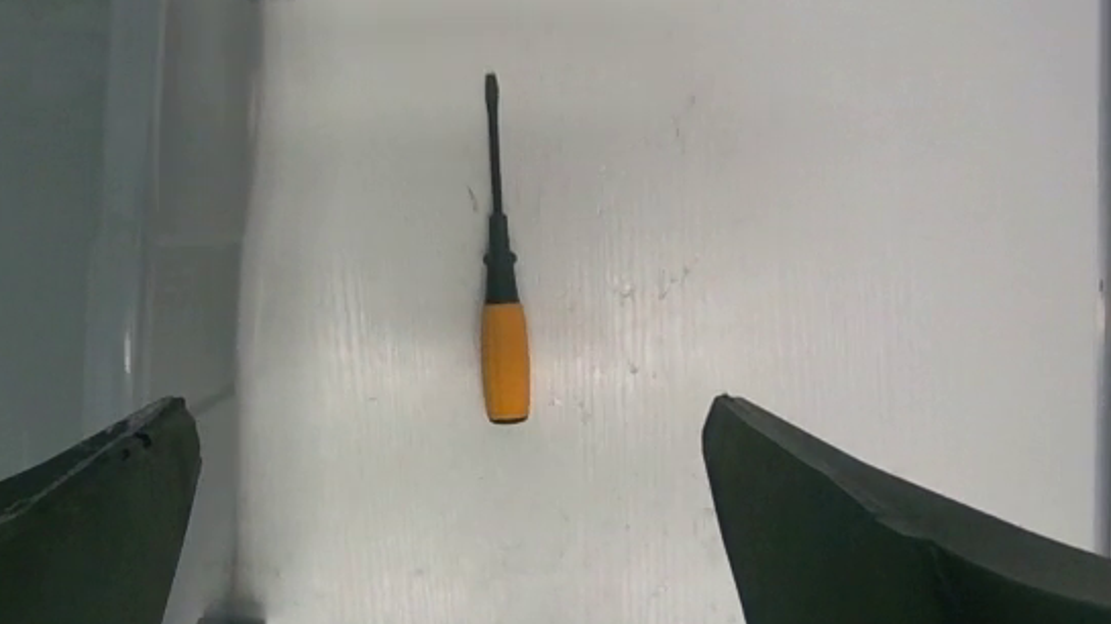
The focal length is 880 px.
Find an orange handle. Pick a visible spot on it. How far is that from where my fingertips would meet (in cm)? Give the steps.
Where the fingertips would meet: pixel (452, 405), depth ≈ 14.9 cm
Orange handle: pixel (504, 317), depth ≈ 40.0 cm
Forward = object depth - fingertip depth = 40.0 - 14.9 = 25.1 cm
Right of the fingertips ≈ 2.1 cm
Down from the fingertips ≈ -1.0 cm
Straight-line distance = √(forward² + right² + down²) = √(25.1² + 2.1² + (-1.0)²) = 25.2 cm
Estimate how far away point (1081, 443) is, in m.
0.416
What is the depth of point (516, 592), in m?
0.429
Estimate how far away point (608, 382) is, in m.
0.419
